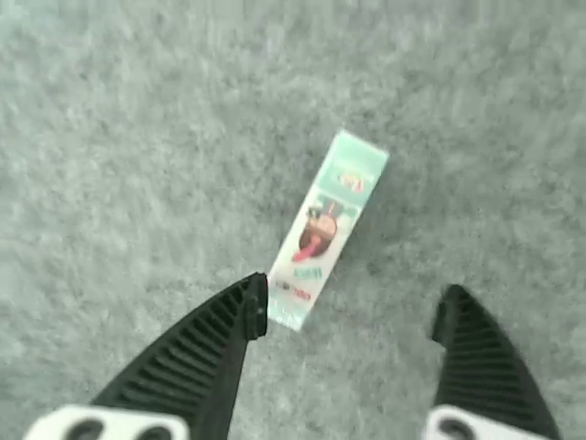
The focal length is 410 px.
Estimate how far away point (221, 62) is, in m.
0.130
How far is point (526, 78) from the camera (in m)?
0.129
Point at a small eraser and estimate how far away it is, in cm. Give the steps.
Pixel: (351, 170)
Opposite edges: (275, 321), (365, 141)
Size in the image = sqrt((365 - 275)^2 + (321 - 141)^2) = 201 px
Actual size: about 6.8 cm
Depth = focal length * actual size / size in the image = 410 * 6.8 / 201 = 13.9 cm
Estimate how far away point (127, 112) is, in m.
0.133
